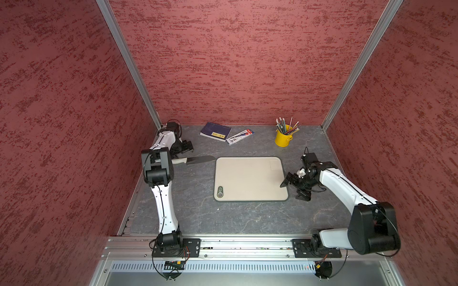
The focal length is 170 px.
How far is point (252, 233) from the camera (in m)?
0.80
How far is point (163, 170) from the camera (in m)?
0.61
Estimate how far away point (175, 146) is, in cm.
90.4
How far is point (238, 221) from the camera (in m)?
0.83
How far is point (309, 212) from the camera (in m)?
0.87
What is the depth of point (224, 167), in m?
1.02
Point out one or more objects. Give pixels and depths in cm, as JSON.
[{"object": "beige cutting board green rim", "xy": [236, 179], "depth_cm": 95.9}, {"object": "dark blue notebook", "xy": [220, 132], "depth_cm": 117.5}, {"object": "white pen box", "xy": [244, 134], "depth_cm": 116.8}, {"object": "yellow metal pencil cup", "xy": [282, 140], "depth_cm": 107.1}, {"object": "coloured pencils bunch", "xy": [281, 124], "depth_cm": 107.4}]
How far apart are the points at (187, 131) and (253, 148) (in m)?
0.47
